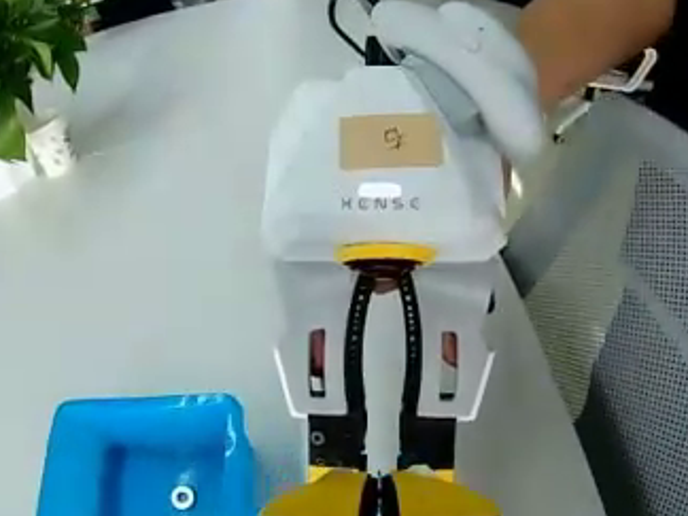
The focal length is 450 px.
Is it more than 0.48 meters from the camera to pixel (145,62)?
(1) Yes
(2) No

1

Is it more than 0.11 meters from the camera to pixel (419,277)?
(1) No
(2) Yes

2

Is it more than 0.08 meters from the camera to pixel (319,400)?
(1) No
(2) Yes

2

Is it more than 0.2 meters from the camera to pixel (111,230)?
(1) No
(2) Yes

2

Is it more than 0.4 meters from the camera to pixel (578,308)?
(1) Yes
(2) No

2

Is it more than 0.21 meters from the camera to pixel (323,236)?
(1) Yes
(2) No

2

